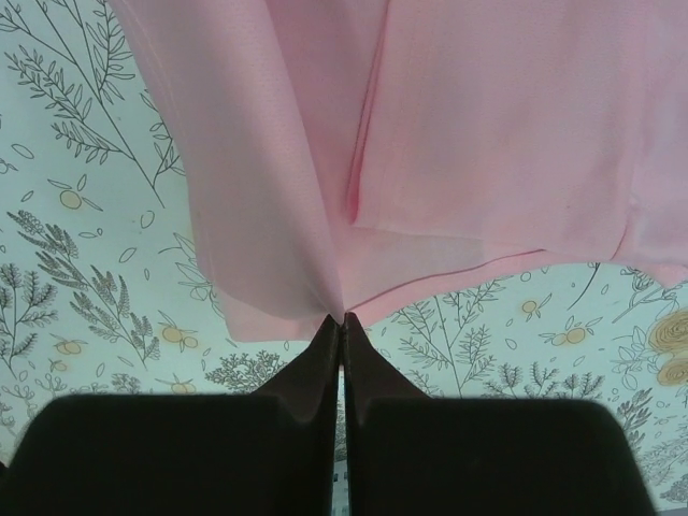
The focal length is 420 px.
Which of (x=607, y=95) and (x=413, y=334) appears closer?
(x=607, y=95)

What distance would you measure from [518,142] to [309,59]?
0.095 meters

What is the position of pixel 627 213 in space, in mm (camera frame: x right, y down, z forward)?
(138, -24, 204)

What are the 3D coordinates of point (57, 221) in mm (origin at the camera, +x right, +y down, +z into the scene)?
(-134, -19, 195)

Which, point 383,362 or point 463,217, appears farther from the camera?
point 463,217

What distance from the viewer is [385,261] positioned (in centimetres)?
21.4

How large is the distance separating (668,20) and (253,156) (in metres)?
0.162

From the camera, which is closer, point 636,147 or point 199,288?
point 636,147

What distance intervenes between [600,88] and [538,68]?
0.029 m

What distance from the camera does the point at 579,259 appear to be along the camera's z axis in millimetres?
220

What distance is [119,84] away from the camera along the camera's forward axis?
0.532 feet

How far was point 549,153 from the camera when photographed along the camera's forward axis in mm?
185

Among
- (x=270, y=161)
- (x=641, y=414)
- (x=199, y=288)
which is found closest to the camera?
(x=270, y=161)

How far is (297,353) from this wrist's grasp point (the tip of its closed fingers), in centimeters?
11.1

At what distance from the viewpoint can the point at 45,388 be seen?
0.261 m

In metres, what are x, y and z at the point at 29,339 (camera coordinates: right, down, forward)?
(-0.179, 0.043, 0.237)

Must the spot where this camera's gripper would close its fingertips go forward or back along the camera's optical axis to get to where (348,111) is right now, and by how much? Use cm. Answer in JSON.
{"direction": "forward", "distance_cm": 2.2}

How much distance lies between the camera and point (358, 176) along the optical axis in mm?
188

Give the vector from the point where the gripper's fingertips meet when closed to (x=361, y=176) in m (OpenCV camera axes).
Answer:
(0.009, -0.057, 0.039)

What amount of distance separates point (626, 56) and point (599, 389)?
214 mm

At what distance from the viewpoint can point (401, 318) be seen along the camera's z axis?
23.8 centimetres

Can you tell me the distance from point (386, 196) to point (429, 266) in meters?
0.047

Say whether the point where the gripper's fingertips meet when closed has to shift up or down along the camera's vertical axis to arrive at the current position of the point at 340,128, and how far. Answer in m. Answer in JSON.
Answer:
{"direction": "up", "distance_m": 0.075}

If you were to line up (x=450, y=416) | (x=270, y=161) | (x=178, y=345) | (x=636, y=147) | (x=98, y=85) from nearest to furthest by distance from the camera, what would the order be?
(x=450, y=416) < (x=270, y=161) < (x=98, y=85) < (x=636, y=147) < (x=178, y=345)

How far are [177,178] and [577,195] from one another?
184mm

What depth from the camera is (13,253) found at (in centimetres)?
20.4

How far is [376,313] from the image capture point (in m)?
0.230
